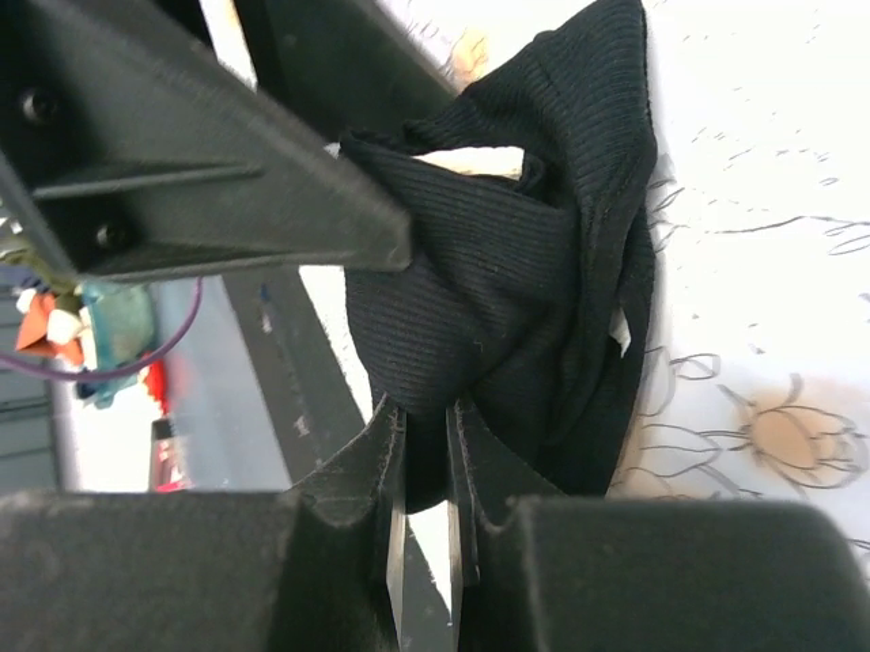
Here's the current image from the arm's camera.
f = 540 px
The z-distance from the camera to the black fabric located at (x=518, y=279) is 12cm.
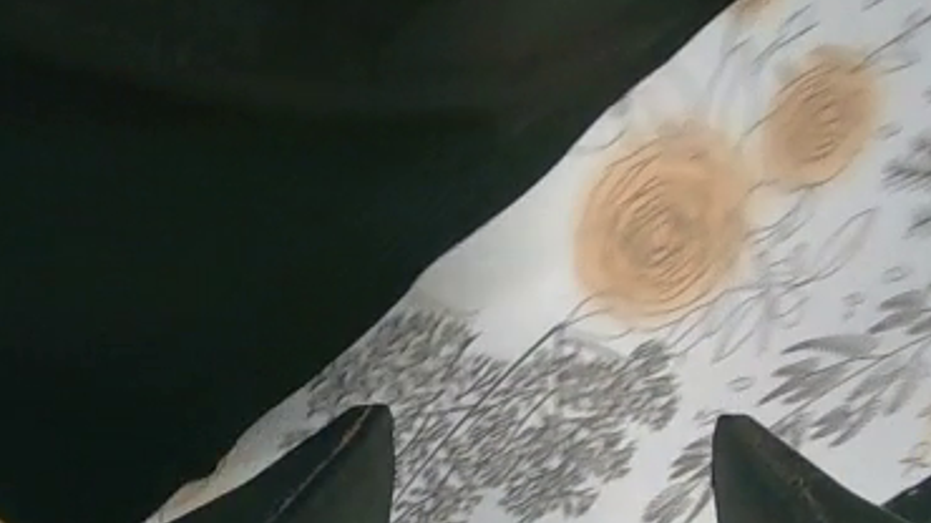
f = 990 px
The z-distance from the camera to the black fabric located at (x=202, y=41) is 13cm.
